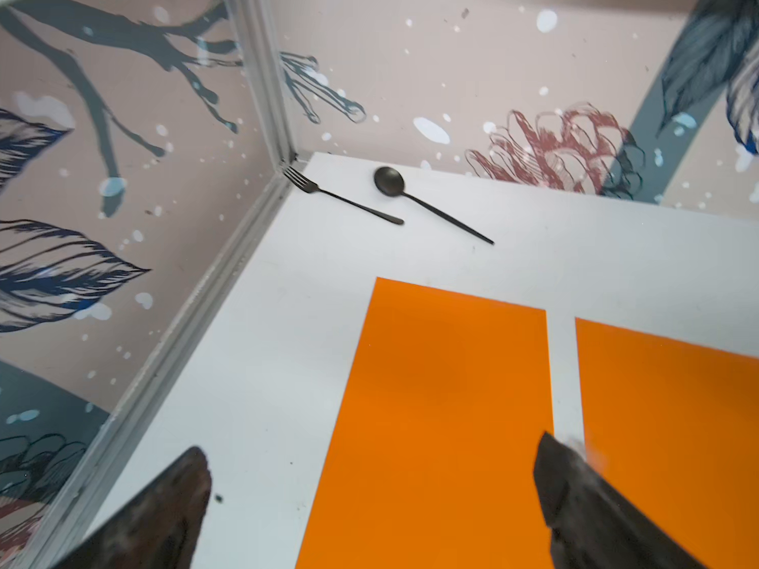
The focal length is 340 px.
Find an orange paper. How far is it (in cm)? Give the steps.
Location: (428, 497)
Opposite edges: (335, 427), (551, 427)
Span in the image = 551 - 335 = 216 px
Physical span ~ 21.2 cm
Distance = focal length * physical span / span in the image = 340 * 21.2 / 216 = 33.4 cm
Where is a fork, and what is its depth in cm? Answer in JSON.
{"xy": [295, 177], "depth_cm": 55.7}
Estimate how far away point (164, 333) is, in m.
0.46
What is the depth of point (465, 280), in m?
0.44
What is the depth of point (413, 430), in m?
0.34
